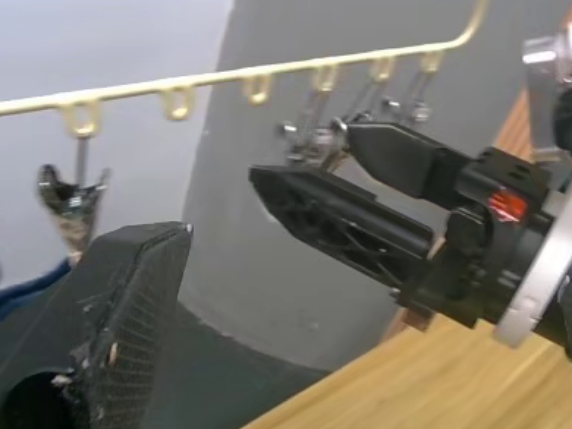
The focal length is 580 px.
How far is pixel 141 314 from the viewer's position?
7.6 cm

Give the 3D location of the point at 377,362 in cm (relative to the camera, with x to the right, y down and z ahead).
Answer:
(6.8, 11.0, 42.2)

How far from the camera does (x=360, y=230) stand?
0.194 m

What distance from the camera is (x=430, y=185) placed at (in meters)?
0.213

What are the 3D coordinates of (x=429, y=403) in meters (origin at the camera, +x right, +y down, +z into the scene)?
(0.106, 0.140, 0.415)

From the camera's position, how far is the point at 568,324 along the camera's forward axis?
0.318 ft

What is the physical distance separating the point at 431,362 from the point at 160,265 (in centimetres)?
39.7

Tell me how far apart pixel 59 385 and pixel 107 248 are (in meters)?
0.024

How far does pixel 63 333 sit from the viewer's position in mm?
65

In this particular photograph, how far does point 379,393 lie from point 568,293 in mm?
328

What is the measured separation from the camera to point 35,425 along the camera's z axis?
0.063 metres

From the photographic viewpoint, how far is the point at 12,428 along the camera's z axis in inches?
2.34

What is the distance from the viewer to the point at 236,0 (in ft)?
3.018

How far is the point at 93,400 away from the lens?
6.2 cm

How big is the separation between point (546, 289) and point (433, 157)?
0.215 feet

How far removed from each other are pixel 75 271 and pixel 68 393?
0.061ft

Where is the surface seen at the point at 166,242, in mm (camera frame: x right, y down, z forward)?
(-17, 4, 88)
